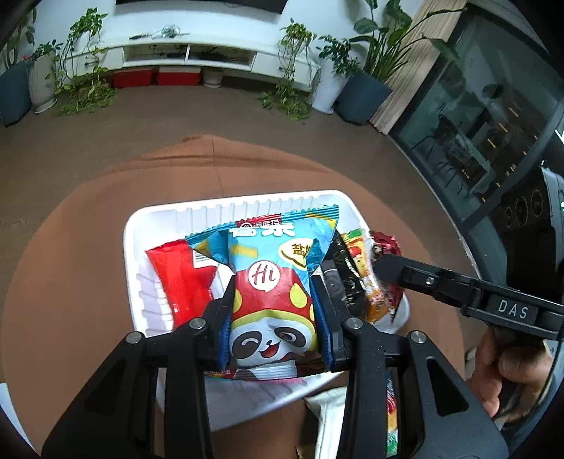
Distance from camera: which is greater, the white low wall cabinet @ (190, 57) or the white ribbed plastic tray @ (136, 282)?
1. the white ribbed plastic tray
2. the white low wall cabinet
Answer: 2
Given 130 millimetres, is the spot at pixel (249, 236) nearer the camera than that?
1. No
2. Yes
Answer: 2
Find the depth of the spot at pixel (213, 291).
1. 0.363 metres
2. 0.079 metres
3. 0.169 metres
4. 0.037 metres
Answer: 3
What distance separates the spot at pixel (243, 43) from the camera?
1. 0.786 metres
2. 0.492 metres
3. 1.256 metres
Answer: 3
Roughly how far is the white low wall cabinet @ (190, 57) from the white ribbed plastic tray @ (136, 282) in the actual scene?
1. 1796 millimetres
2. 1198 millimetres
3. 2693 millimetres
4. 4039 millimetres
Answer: 1
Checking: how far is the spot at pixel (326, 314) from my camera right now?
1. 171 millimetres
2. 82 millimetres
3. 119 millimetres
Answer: 2
